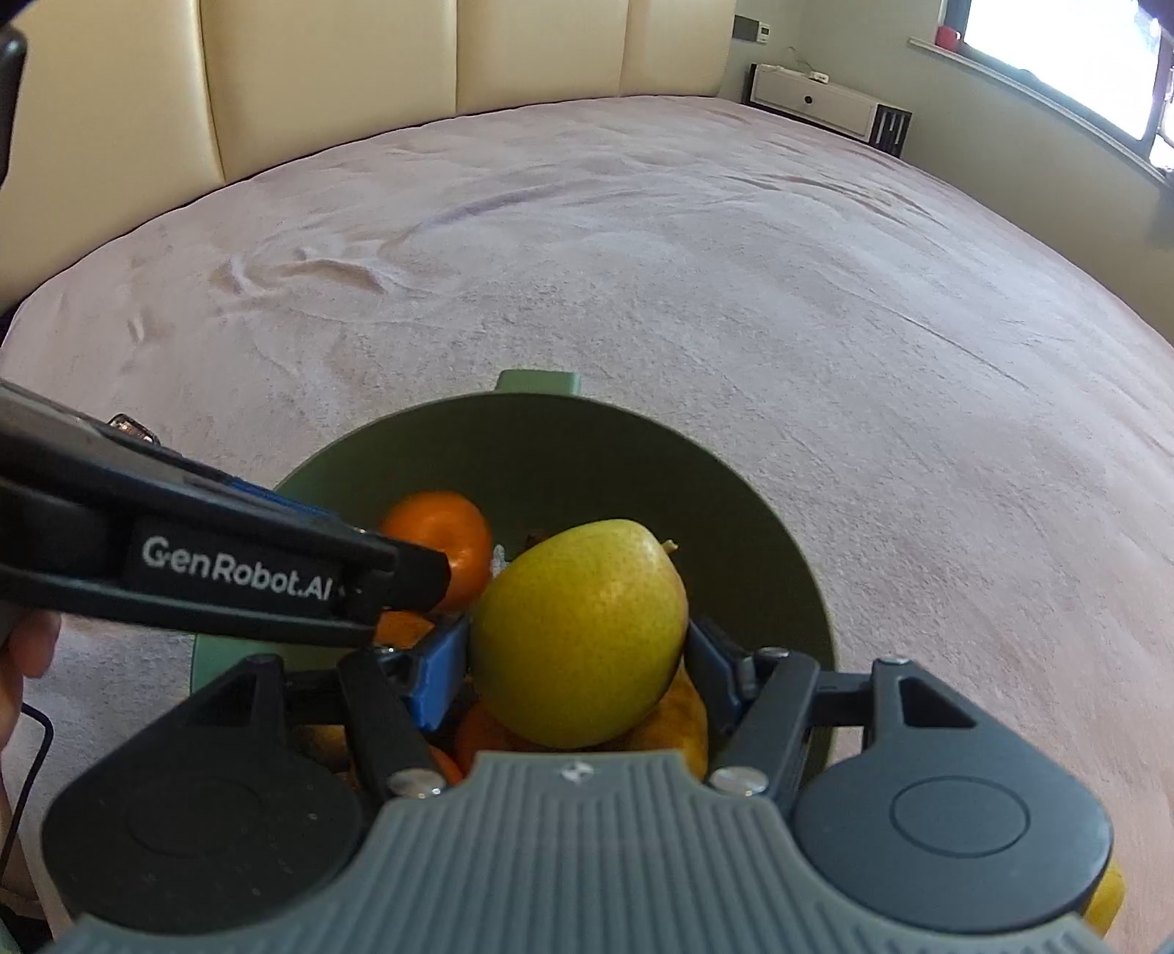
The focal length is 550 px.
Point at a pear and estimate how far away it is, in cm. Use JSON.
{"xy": [577, 637], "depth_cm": 11.6}
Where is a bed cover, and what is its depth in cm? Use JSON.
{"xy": [952, 415], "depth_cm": 35.2}
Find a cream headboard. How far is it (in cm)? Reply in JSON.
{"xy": [283, 87], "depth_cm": 60.7}
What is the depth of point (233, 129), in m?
0.600
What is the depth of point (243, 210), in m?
0.562
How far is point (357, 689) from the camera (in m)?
0.081
